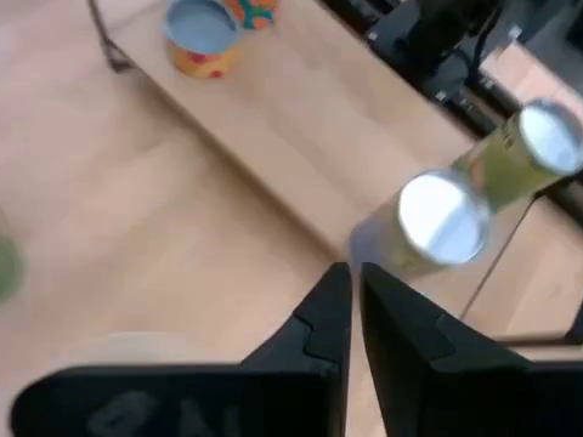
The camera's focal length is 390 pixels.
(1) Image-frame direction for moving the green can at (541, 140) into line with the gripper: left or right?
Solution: left
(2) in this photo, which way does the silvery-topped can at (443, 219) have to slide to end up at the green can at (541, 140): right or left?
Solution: right
